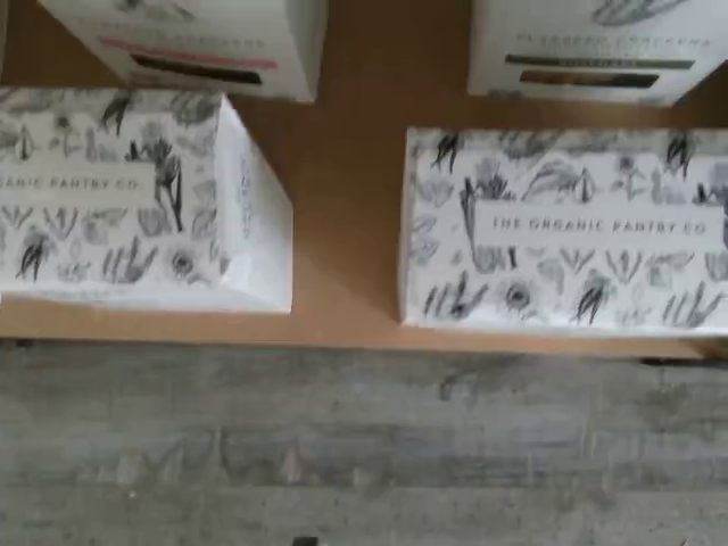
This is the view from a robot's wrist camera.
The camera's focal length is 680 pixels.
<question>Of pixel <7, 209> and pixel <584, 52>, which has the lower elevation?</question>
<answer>pixel <584, 52></answer>
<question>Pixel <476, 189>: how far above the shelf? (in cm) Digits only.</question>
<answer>18.7</answer>
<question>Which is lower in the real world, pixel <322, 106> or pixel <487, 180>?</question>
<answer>pixel <322, 106></answer>
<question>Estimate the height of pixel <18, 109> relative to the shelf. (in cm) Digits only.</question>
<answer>18.5</answer>
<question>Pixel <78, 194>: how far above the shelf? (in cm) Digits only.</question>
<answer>18.6</answer>
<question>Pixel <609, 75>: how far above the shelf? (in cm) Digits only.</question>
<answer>4.3</answer>
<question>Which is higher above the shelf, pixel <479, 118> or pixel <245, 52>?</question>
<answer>pixel <245, 52></answer>
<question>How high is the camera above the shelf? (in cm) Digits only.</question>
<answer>40.5</answer>
